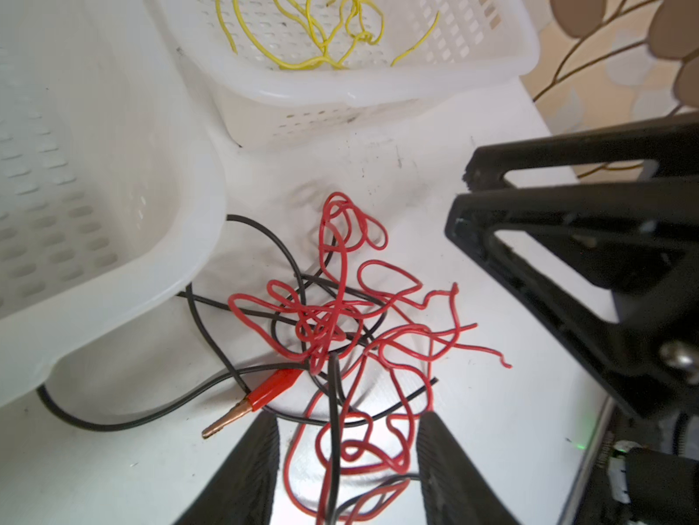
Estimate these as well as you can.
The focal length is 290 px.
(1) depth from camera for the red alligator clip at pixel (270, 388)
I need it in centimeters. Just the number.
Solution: 17.6
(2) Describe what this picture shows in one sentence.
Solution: A black gripper is over a white surface with tangled red and black wires, a clip with a red sleeve, and white plastic baskets, one of which holds yellow wires.
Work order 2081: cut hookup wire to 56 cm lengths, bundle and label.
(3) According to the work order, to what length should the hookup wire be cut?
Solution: 56 cm
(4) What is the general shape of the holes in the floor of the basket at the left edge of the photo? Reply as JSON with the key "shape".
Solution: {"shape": "oval"}
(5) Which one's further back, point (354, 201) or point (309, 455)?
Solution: point (354, 201)
